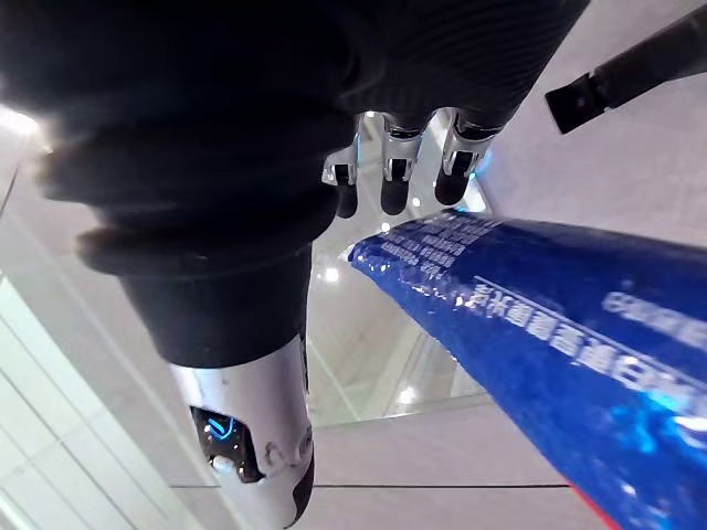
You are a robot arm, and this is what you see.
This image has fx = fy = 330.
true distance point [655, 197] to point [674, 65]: 144 mm.
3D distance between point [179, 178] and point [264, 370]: 38 mm.
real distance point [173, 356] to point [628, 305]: 94 mm.
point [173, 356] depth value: 61 mm.
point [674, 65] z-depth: 288 mm.
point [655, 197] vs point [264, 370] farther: Point [655, 197].
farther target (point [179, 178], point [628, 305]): Point [628, 305].
